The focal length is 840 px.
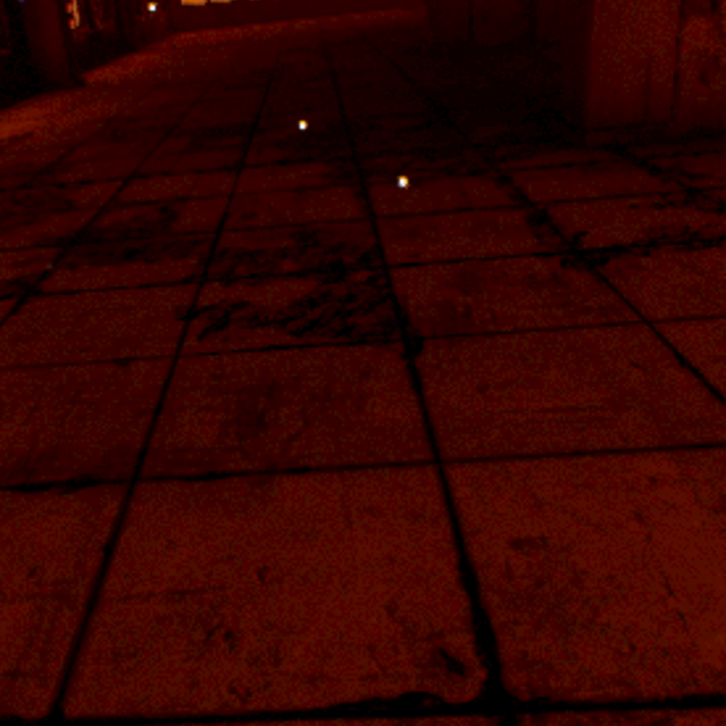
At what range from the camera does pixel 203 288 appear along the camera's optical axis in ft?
8.14

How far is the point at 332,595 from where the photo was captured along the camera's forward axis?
4.05ft

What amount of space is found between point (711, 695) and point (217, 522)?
2.44 feet

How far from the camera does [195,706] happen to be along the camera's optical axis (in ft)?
3.46

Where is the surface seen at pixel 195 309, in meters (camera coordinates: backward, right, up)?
(-2.32, -0.48, 0.16)

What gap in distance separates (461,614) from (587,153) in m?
2.96

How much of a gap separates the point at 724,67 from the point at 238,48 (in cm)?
910

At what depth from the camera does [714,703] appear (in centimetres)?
106

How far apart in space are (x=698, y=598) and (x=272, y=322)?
1.28 meters

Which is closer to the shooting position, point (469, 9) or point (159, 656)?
point (159, 656)

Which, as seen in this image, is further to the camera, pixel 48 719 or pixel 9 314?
pixel 9 314

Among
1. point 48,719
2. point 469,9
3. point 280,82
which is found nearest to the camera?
point 48,719

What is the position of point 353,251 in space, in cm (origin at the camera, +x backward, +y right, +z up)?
(-271, -4, 37)

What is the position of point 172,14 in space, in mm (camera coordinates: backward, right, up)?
(-17147, -4077, 7397)

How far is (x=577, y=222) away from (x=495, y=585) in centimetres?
184

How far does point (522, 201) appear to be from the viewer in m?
3.13

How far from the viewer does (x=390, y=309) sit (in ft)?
7.35

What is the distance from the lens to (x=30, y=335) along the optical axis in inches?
87.1

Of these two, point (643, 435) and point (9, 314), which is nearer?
point (643, 435)

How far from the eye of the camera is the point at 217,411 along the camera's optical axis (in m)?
1.76

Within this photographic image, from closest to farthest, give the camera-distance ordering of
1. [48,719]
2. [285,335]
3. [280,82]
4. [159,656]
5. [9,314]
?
[48,719] → [159,656] → [285,335] → [9,314] → [280,82]

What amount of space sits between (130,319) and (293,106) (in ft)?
13.0

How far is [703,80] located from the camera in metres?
3.84
